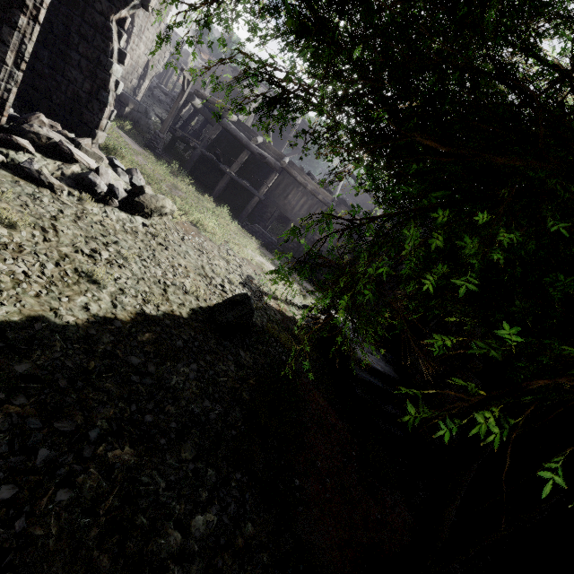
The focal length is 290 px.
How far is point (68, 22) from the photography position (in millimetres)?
8234

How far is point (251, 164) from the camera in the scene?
68.6ft

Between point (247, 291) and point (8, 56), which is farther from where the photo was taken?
point (247, 291)

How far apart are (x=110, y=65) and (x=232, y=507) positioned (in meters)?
11.6

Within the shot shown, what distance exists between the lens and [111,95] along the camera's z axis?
9.02 metres

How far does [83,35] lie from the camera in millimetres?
8359

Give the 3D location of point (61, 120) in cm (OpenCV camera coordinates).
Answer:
(-711, -524, 905)

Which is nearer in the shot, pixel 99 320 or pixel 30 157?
pixel 99 320

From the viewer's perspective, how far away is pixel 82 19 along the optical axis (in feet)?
27.0

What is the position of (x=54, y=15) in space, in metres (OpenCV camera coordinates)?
(-6.61, -7.71, 8.16)

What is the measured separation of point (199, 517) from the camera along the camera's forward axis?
352 centimetres

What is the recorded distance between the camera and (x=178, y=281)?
7.43 metres

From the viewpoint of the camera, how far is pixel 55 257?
16.9 feet

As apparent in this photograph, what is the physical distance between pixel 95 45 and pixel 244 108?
10.0 m

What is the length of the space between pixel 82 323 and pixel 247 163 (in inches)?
746

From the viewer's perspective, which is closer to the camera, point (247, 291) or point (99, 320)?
point (99, 320)

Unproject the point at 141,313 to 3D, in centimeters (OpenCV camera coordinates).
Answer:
(-282, 51, 556)

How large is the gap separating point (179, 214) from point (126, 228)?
3.79m

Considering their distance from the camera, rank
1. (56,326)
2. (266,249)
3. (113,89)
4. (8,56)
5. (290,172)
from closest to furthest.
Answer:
(56,326), (8,56), (113,89), (266,249), (290,172)

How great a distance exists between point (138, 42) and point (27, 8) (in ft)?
55.5

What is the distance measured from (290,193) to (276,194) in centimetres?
102

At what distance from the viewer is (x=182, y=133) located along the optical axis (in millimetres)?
18016

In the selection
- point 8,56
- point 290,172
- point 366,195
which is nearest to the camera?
point 8,56
